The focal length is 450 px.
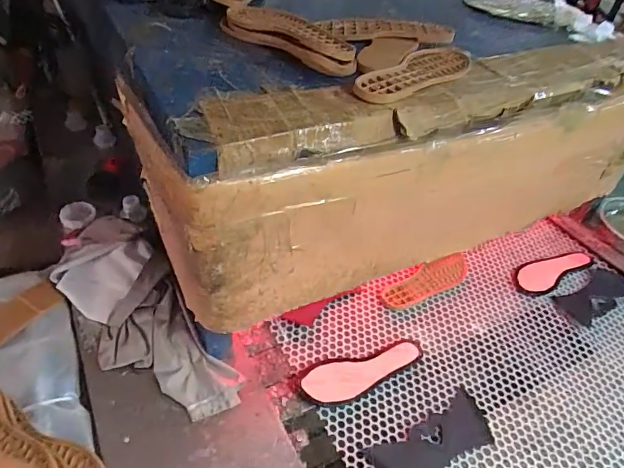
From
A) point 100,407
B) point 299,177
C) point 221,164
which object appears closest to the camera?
point 221,164

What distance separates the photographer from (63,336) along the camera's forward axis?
728 millimetres

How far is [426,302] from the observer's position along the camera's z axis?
2.931ft

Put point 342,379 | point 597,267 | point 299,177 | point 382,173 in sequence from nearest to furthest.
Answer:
point 299,177
point 382,173
point 342,379
point 597,267

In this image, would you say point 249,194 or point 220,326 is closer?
point 249,194

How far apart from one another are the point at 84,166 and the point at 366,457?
93.6cm

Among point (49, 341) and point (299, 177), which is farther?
point (49, 341)

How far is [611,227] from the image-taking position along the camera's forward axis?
104.6cm

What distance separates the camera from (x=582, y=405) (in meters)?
0.767

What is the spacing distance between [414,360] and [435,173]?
343mm

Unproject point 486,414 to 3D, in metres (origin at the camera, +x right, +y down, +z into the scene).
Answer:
(0.288, 0.299, 0.738)

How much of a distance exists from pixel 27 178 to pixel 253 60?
0.753 meters

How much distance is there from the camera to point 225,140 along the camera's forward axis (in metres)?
0.479

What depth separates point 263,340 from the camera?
2.621 ft

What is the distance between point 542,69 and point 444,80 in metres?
0.209

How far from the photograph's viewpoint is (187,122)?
497 mm

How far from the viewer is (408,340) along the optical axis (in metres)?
0.825

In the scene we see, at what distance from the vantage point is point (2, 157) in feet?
2.735

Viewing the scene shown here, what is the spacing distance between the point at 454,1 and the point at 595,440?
93.4 cm

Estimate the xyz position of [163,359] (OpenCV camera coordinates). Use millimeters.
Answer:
(-239, 202, 717)

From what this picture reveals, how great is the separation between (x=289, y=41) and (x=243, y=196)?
27.2cm

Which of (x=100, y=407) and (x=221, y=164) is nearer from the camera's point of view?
(x=221, y=164)

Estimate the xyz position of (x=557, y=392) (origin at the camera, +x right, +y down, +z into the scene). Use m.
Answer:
(0.431, 0.279, 0.784)
